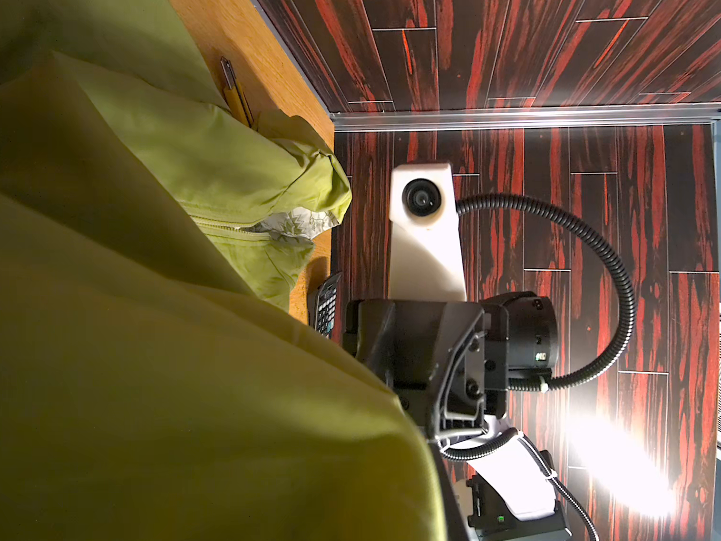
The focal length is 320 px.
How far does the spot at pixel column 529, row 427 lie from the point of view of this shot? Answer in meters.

0.719 meters

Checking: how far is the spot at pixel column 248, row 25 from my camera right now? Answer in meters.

0.501 meters

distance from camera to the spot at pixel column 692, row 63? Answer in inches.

20.7 inches

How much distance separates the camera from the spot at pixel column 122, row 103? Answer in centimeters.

25.2 centimeters

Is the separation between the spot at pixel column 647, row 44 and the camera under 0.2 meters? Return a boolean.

False

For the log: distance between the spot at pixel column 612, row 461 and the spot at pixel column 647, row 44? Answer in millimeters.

829 millimeters

